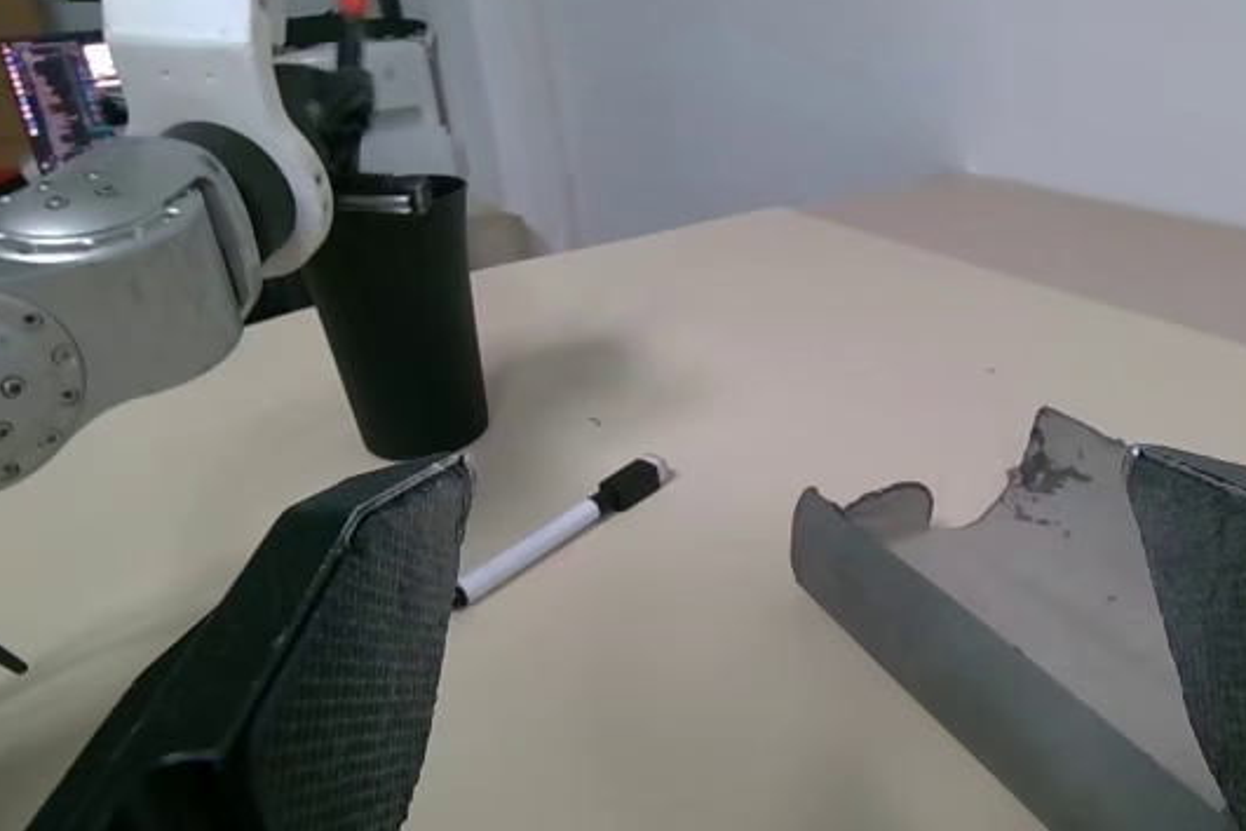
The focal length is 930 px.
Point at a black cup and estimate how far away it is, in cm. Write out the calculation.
Position in the image: (402, 365)
Edges: (322, 323), (472, 309)
Apparent size = sqrt((472 - 322)^2 + (323 - 309)^2) = 151 px
Actual size: about 6.3 cm
Distance from the camera = focal length * actual size / apparent size = 930 * 6.3 / 151 = 38.8 cm
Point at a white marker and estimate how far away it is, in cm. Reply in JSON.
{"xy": [637, 482], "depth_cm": 36.7}
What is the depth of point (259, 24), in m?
0.281
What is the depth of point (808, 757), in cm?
24.7
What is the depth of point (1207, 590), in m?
0.083
